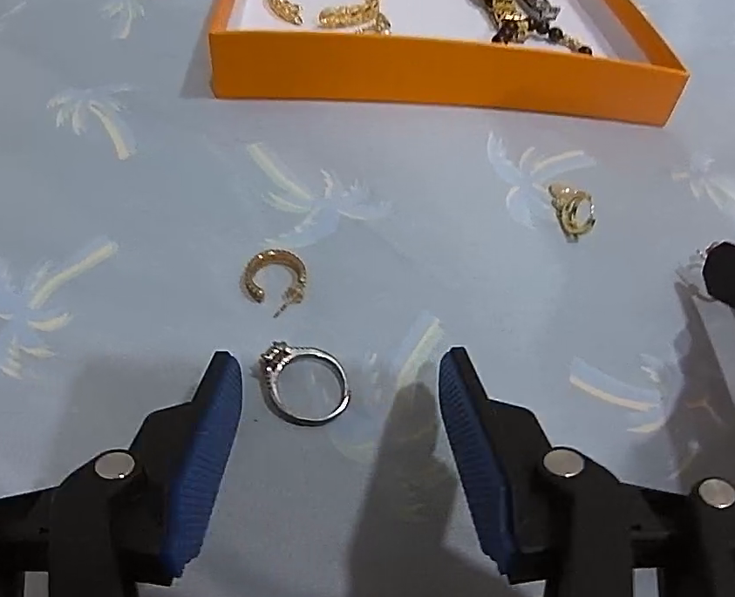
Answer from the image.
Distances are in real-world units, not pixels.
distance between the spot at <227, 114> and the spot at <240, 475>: 13.5 centimeters
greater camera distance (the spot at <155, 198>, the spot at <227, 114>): the spot at <227, 114>
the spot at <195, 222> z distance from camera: 16.2 centimeters
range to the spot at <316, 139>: 18.8 centimeters
